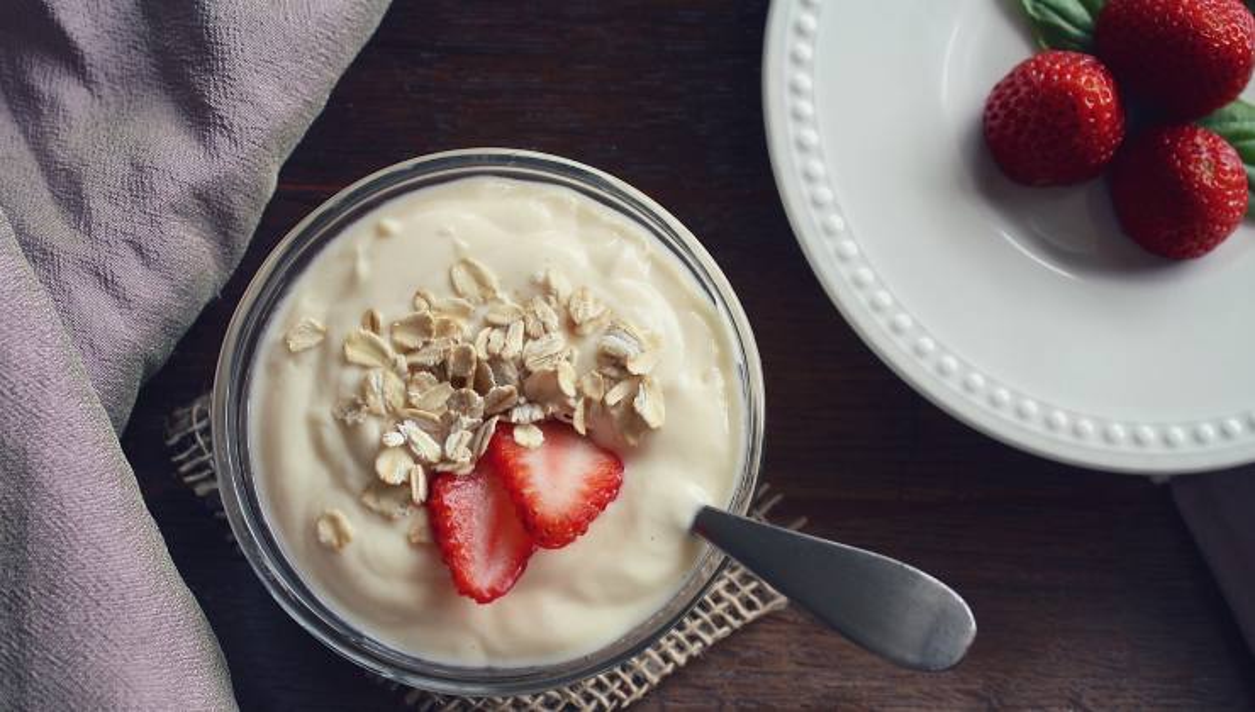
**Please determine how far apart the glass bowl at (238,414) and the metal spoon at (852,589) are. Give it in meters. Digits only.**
0.148

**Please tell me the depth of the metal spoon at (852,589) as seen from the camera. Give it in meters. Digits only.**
0.433

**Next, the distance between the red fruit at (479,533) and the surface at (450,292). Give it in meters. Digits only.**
0.055

